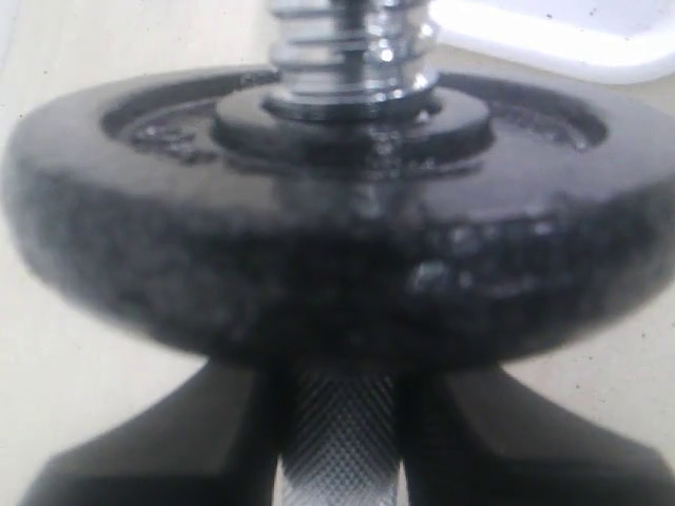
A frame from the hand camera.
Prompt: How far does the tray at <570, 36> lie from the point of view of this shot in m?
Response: 0.189 metres.

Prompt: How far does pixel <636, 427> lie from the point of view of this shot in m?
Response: 0.163 metres.

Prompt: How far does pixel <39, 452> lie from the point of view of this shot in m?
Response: 0.307 metres.

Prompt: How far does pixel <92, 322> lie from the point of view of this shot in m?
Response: 0.307 metres.

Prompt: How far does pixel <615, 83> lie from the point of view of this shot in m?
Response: 0.179 metres.

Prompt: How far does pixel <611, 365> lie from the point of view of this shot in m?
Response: 0.170 metres.

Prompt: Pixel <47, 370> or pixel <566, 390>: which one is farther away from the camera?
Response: Pixel <47, 370>.

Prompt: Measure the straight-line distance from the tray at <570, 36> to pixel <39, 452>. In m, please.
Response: 0.348 metres.

